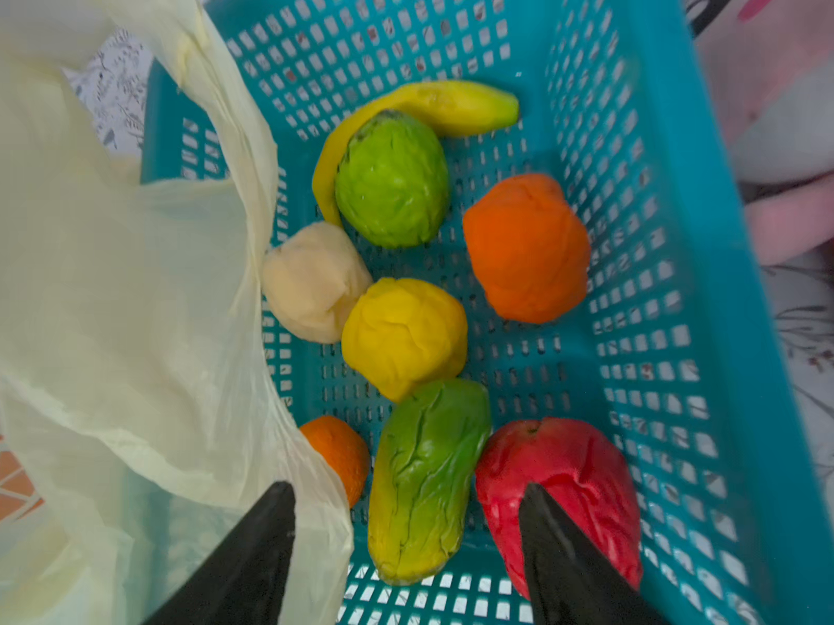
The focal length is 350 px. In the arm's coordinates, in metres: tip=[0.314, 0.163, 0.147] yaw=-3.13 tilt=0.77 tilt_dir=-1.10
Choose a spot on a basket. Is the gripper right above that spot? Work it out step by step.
Basket: at (669, 271)
Spot straight below the gripper: (461, 458)
Error right in the picture ≈ 0.078 m
Error up in the picture ≈ 0.063 m
Picture right, in the arm's axes = (cos(yaw), sin(yaw)) = (cos(-3.13), sin(-3.13)) = (-1.000, -0.012)
Picture up, in the arm's axes = (-sin(yaw), cos(yaw)) = (0.012, -1.000)
Move = error right · picture right + error up · picture up = 0.078 · (-1.000, -0.012) + 0.063 · (0.012, -1.000) = (-0.077, -0.064) m
New position = tip + move = (0.314, 0.163) + (-0.077, -0.064) = (0.237, 0.099) m
Length of the move = √((-0.077)² + (-0.064)²) = 0.100 m
Lined up (within 0.02 m)? 0.100 ≥ 0.02, so no
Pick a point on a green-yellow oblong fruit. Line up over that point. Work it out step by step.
Green-yellow oblong fruit: at (425, 475)
Spot straight below the gripper: (461, 458)
Error right in the picture ≈ -0.015 m
Error up in the picture ≈ -0.007 m
Picture right, in the arm's axes = (cos(yaw), sin(yaw)) = (cos(-3.13), sin(-3.13)) = (-1.000, -0.012)
Picture up, in the arm's axes = (-sin(yaw), cos(yaw)) = (0.012, -1.000)
Move = error right · picture right + error up · picture up = -0.015 · (-1.000, -0.012) + (-0.007) · (0.012, -1.000) = (0.015, 0.007) m
New position = tip + move = (0.314, 0.163) + (0.015, 0.007) = (0.329, 0.170) m
Length of the move = √(0.015² + 0.007²) = 0.017 m
Already lined up (within 0.02 m)? 0.017 < 0.02, so yes
